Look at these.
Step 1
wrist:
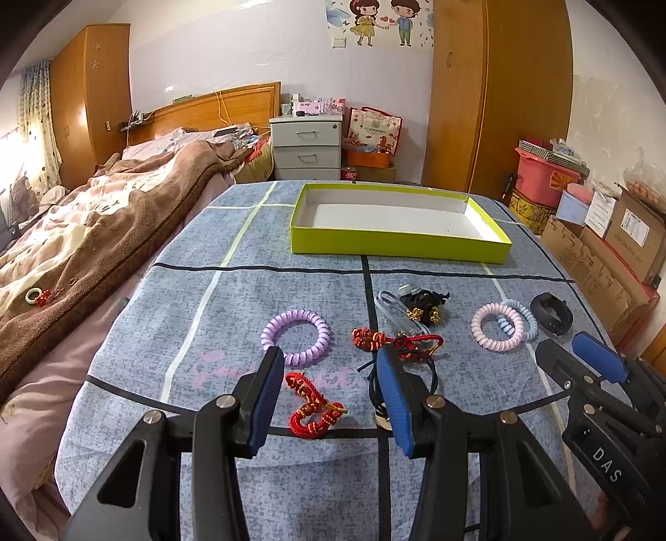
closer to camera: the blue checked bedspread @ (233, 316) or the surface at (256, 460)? The surface at (256, 460)
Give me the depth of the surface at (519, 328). 7.2 in
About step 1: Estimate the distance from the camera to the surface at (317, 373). 6.9 in
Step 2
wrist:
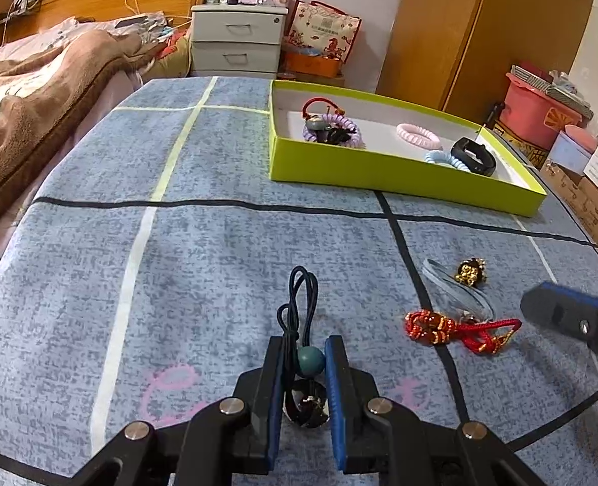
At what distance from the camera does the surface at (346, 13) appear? 51.7 in
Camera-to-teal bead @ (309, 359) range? 4.3 in
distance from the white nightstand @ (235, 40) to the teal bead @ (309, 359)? 52.7 in
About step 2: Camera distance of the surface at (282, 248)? 6.7 in
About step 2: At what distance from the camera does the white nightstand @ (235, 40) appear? 42.4 in
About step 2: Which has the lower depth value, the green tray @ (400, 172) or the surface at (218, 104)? The green tray @ (400, 172)
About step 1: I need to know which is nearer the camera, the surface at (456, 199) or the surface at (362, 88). The surface at (456, 199)
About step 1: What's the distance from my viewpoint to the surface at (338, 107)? 52.5 in
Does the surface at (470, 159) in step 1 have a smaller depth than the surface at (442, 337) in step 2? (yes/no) No
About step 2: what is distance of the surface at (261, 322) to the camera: 5.4 in
